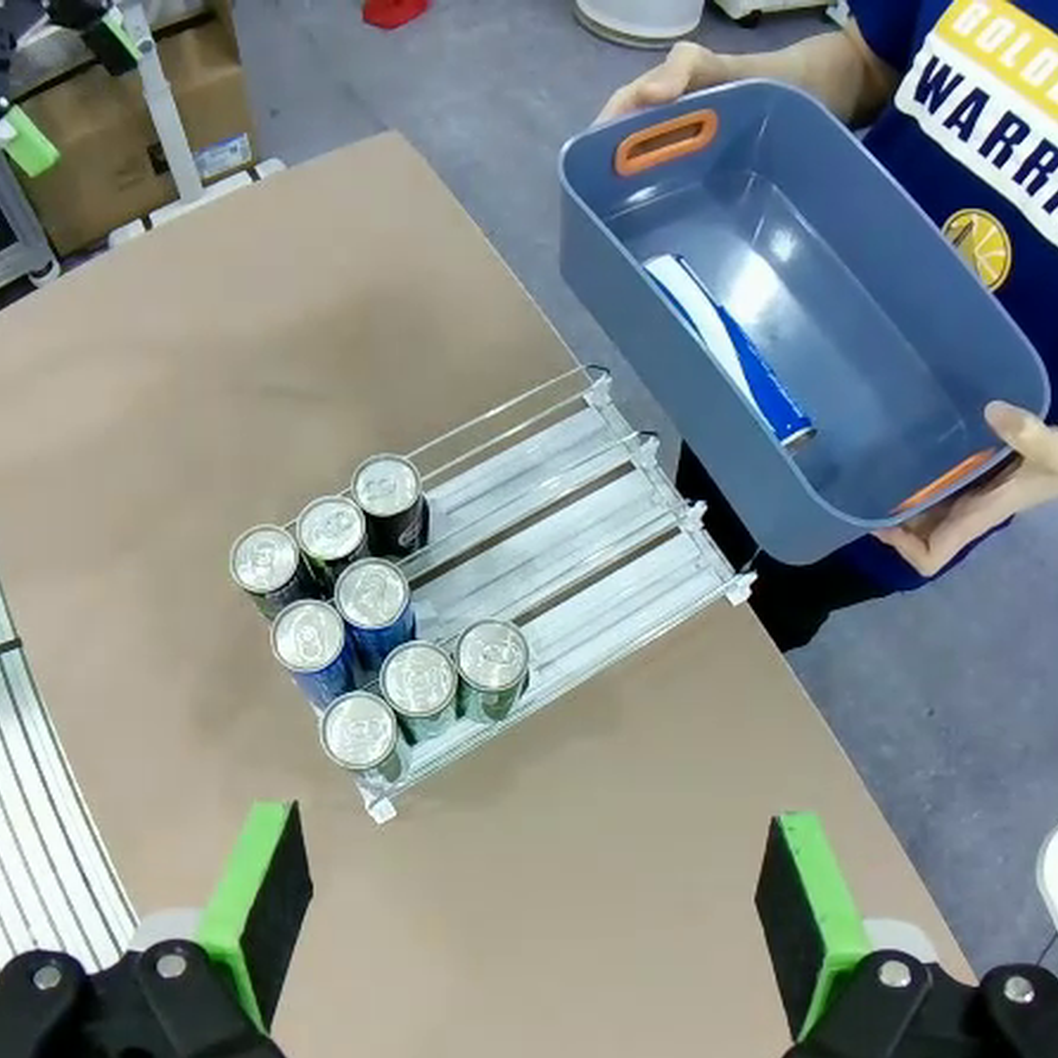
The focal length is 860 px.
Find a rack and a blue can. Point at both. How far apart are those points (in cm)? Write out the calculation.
Rack: pixel (565, 534), depth ≈ 75.5 cm
Blue can: pixel (314, 646), depth ≈ 57.1 cm
Difference across the image ≈ 20.1 cm
Depth difference = 75.5 - 57.1 = 18.4 cm
Total distance = √(difference across the image² + depth difference²) = √(20.1² + 18.4²) = 27.3 cm
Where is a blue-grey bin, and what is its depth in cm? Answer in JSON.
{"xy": [741, 179], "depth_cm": 56.3}
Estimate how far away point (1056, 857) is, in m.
0.70
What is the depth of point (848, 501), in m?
0.52
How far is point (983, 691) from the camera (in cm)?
169.0
